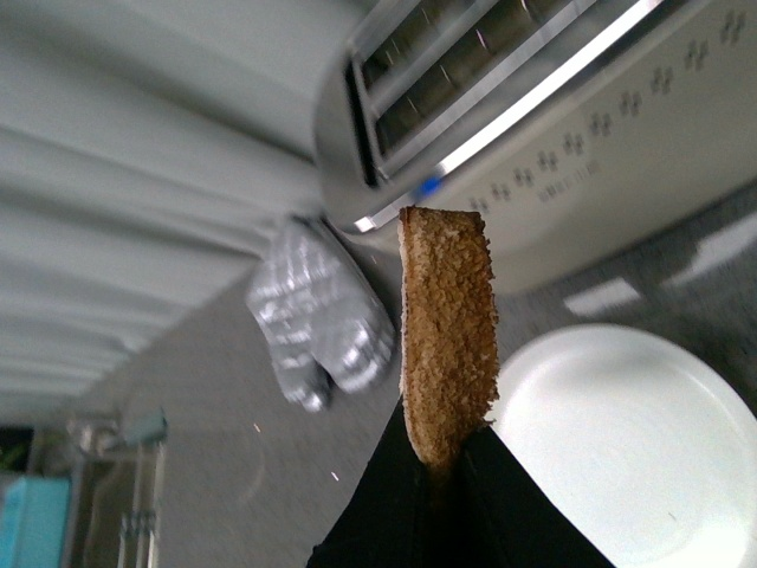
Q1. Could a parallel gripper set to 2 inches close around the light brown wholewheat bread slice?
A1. Yes.

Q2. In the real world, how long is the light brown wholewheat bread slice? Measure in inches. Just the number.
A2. 1.8

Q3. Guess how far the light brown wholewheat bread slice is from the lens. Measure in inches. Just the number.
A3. 3.2

